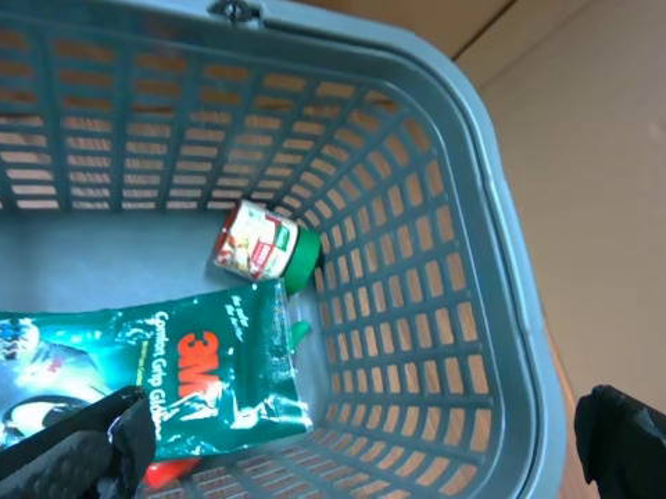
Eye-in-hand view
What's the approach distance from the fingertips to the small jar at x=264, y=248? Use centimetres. About 28.0 cm along the axis.
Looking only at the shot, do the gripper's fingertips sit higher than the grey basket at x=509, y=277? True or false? False.
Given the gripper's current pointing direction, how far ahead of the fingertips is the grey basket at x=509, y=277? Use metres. 0.173 m in the pointing direction.
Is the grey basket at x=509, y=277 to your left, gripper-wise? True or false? False.
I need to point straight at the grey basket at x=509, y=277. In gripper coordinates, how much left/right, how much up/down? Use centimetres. Move the gripper 8.6 cm to the right and 6.7 cm down.
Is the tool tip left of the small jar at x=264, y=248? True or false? False.
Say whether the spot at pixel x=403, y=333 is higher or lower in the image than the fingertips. In the image, the spot at pixel x=403, y=333 appears higher than the fingertips.
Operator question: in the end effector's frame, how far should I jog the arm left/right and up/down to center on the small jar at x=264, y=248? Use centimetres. Aligning the claw with the small jar at x=264, y=248 in gripper coordinates takes 9.3 cm to the left and 9.9 cm down.
